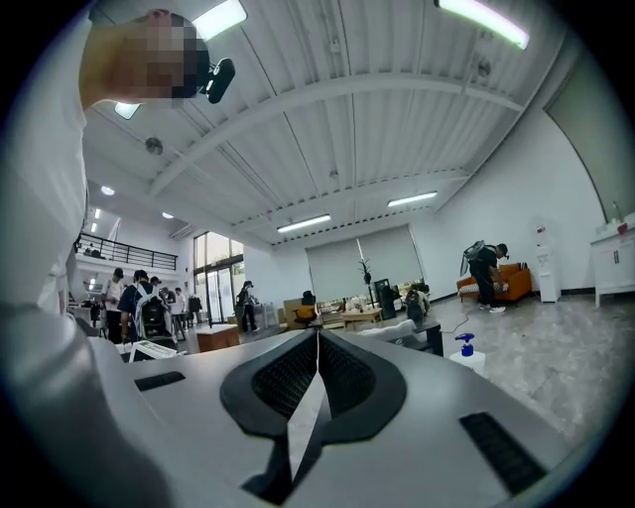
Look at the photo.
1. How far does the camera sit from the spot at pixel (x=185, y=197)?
1.92 meters
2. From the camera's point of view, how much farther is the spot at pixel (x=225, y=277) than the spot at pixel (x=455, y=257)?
1.94 meters
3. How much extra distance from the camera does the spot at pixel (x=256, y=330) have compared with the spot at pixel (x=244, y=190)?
1.61 meters
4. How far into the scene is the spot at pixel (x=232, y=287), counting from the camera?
5.27 meters
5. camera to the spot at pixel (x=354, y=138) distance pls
1.63 meters
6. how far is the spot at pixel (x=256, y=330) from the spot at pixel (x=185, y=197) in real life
3.68 meters
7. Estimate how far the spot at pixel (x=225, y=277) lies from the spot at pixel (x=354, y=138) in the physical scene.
6.10 meters
